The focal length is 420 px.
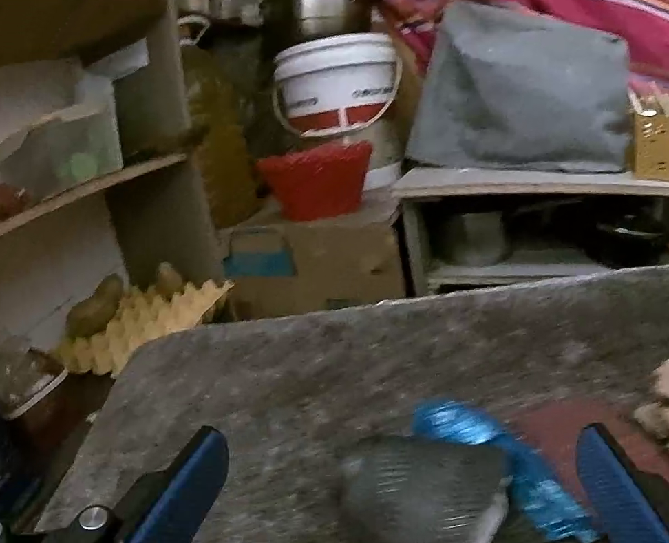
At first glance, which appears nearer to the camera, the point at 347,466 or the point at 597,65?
the point at 347,466

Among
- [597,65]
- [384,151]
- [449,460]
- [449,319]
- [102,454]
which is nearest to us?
[449,460]

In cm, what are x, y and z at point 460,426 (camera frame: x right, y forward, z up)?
(6.8, 21.4, -8.4)

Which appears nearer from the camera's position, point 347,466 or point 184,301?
point 347,466

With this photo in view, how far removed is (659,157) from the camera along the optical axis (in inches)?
23.96

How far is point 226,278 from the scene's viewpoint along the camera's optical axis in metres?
0.826

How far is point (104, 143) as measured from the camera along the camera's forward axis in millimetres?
599

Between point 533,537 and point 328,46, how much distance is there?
937 millimetres

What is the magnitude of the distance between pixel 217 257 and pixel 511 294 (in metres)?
0.566

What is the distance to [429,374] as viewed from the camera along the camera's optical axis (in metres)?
0.328

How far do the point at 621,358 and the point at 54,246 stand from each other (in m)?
0.884

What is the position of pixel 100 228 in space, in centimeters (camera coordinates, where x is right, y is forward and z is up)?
(-50.1, 80.9, 10.0)

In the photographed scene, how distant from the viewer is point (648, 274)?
0.389 meters

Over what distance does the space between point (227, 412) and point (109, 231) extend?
0.675 metres

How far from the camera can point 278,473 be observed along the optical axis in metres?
0.260

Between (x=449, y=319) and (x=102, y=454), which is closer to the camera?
(x=102, y=454)

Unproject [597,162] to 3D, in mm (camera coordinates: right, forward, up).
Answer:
(502, 702, 228)

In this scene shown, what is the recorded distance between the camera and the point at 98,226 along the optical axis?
801mm

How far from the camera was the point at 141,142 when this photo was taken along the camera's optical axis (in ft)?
2.384

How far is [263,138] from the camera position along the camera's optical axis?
1030mm

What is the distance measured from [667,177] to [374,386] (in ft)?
2.339

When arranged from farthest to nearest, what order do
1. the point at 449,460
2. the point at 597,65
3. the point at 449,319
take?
1. the point at 597,65
2. the point at 449,319
3. the point at 449,460

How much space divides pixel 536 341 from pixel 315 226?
1.531 feet
